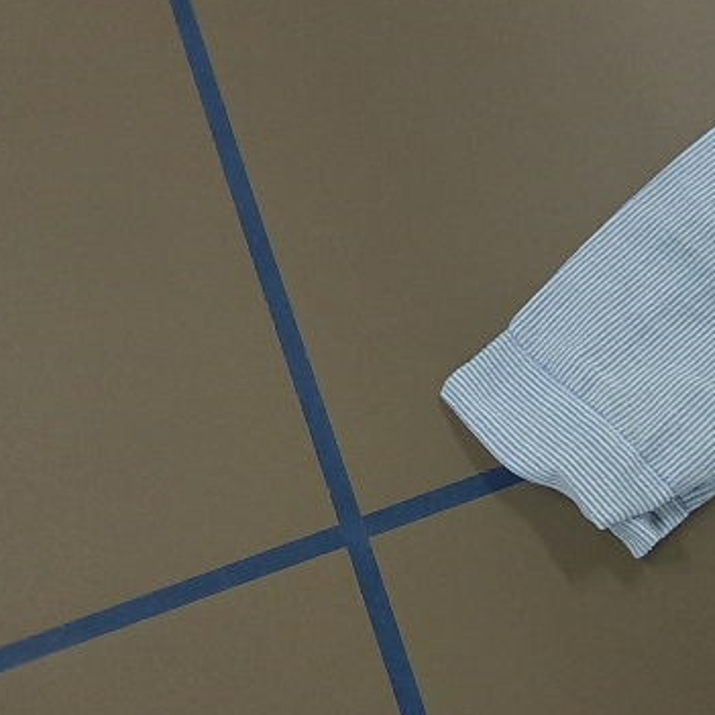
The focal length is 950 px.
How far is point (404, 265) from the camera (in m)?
0.439
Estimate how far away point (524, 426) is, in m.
0.411
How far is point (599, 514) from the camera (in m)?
0.396
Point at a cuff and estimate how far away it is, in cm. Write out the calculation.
Location: (551, 441)
Edge pixels: (467, 363), (661, 538)
Apparent size = √((661 − 467)² + (538 − 363)²) = 261 px
Physical size ≈ 11.3 cm
Depth = focal length × physical size ÷ apparent size = 950 × 11.3 ÷ 261 = 41.1 cm
